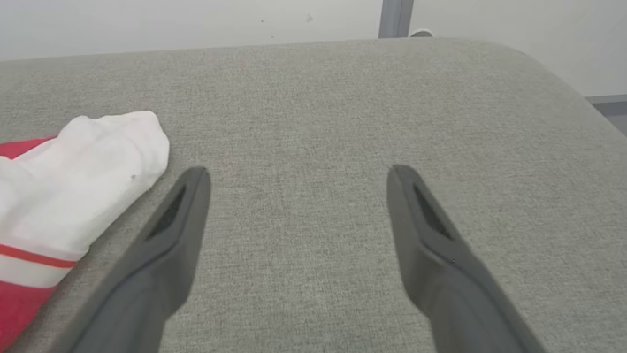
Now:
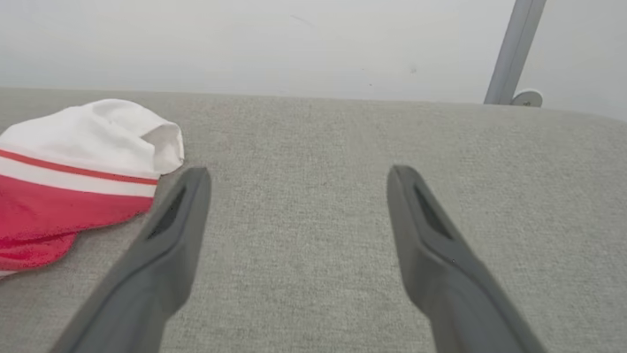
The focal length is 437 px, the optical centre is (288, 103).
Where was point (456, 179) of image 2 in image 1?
[331, 94]
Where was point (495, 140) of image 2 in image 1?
[369, 62]
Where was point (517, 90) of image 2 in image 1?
[411, 31]
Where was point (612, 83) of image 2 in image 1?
[490, 14]
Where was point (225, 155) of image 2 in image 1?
[119, 98]
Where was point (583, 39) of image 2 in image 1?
out of view
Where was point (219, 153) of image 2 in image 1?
[113, 97]
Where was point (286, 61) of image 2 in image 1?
[188, 19]
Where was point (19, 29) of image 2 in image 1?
out of view
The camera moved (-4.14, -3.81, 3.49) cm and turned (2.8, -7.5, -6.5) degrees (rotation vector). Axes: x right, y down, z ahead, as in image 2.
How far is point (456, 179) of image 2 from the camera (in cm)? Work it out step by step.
In image 1: (331, 94)
Lens distortion: small
Corrected for the turn = (331, 94) rotated by (-2.8, 7.5, 6.5) degrees = (389, 124)
Shift in x = 389 - 456 = -67 px
Pixels from centre = 389 - 288 = 101 px
Depth = (focal length * move right - pixels from centre * move ahead) / shift = (437 * (-4.14) - 101 * 3.49) / (-67) = (-1809.18 - 352.49) / (-67) = -2161.67 / (-67) = 32.3 cm
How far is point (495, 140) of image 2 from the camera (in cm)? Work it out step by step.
In image 1: (369, 62)
Lens distortion: small
Corrected for the turn = (369, 62) rotated by (-2.8, 7.5, 6.5) degrees = (433, 95)
Shift in x = 433 - 495 = -62 px
Pixels from centre = 433 - 288 = 145 px
Depth = (focal length * move right - pixels from centre * move ahead) / shift = (437 * (-4.14) - 145 * 3.49) / (-62) = (-1809.18 - 506.05) / (-62) = -2315.23 / (-62) = 37.3 cm
